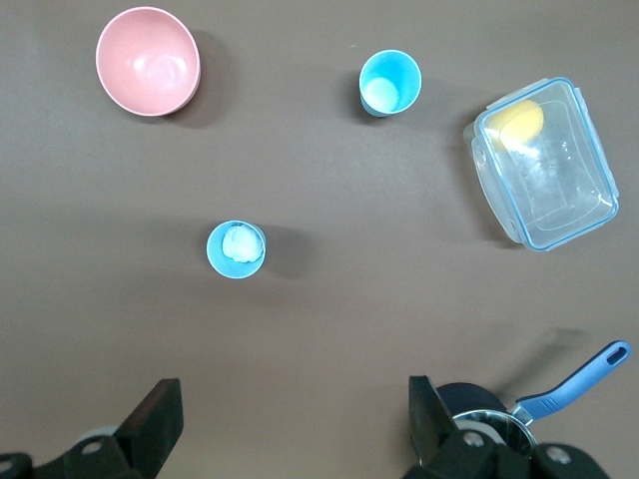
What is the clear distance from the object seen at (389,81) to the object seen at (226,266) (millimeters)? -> 214 millimeters
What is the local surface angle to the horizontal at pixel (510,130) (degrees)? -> 10°
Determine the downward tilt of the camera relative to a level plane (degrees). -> 82°
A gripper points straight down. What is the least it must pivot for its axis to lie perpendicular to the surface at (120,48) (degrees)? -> 53°
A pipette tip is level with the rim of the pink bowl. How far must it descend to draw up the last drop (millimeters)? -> 44 millimeters
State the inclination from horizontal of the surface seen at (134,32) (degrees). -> 52°
